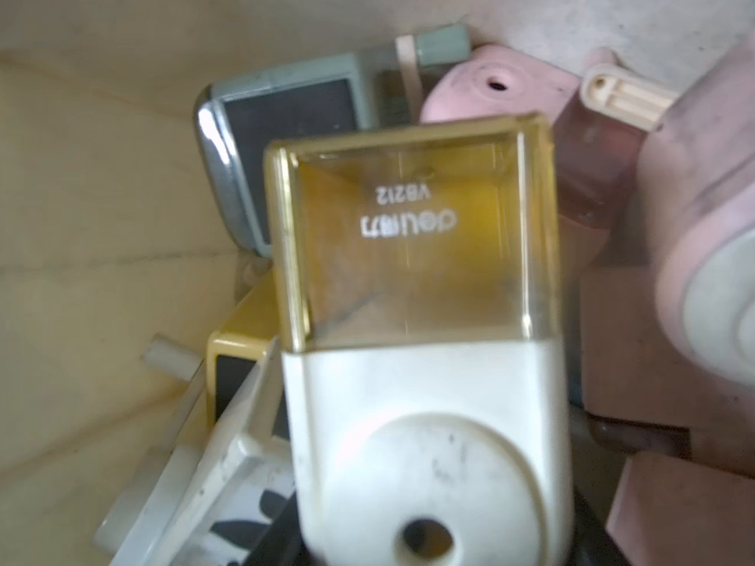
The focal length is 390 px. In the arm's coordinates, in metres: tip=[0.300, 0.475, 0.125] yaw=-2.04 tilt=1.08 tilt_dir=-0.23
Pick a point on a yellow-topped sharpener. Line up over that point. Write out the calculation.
Yellow-topped sharpener: pixel (418, 334)
Spot straight below the gripper: (432, 481)
Gap right in the picture: about 0.017 m (as if seen from straight overhead; perspective puts the point's pixel left of the landing spot)
Gap up in the picture: about 0.014 m
Picture right, in the arm's axes = (cos(yaw), sin(yaw)) = (cos(-2.04), sin(-2.04)) = (-0.452, -0.892)
Picture up, in the arm's axes = (-sin(yaw), cos(yaw)) = (0.892, -0.452)
Move = gap right * picture right + gap up * picture up = 0.017 * (-0.452, -0.892) + 0.014 * (0.892, -0.452) = (0.005, -0.021) m
Goal = tip + move = (0.300, 0.475) + (0.005, -0.021) = (0.305, 0.454) m
Length of the move = sqrt(0.005^2 + (-0.021)^2) = 0.022 m
Lined up already (within 0.02 m)? 0.022 >= 0.02, so no
